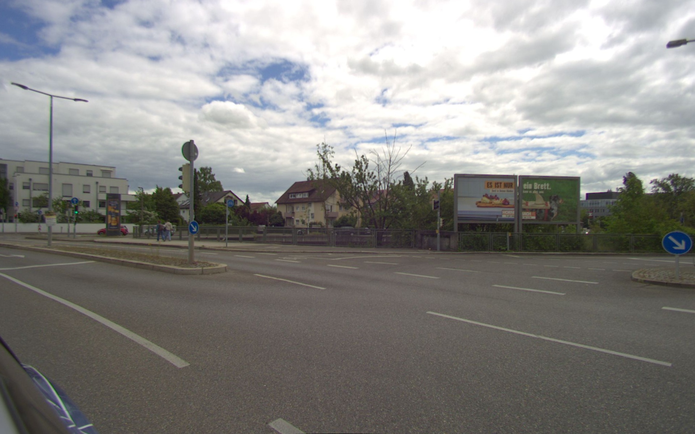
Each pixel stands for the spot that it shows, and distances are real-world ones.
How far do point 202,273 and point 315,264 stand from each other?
185 inches

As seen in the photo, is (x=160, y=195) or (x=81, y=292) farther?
(x=160, y=195)

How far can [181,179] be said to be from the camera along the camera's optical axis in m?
11.2

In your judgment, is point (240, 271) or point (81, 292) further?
point (240, 271)

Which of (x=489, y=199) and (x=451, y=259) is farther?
(x=489, y=199)

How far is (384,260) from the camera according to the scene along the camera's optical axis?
1560cm

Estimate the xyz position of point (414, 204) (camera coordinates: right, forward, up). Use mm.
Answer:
(4403, 22058, 659)

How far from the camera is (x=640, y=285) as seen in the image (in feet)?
30.1

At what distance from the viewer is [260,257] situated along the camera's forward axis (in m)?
17.3

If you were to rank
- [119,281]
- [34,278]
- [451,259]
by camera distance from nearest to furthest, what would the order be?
[119,281] → [34,278] → [451,259]

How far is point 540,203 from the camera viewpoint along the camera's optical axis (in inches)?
854

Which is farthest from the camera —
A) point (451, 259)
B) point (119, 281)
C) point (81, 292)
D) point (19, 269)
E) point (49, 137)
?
point (49, 137)

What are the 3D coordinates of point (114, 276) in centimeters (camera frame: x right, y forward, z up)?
(-632, 1002, -165)

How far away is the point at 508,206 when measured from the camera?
21.4 m

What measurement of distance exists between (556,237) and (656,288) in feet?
44.4

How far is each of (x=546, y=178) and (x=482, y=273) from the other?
13.8m

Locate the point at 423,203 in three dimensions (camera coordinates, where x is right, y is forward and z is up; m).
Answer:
(4.95, 21.89, 0.73)

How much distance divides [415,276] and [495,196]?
1347 centimetres

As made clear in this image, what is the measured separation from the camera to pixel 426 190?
2202cm

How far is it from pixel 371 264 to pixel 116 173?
2937 inches

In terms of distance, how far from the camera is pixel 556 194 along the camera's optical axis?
2176 centimetres

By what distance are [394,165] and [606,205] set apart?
14835 millimetres

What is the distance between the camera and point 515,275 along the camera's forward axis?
10931mm
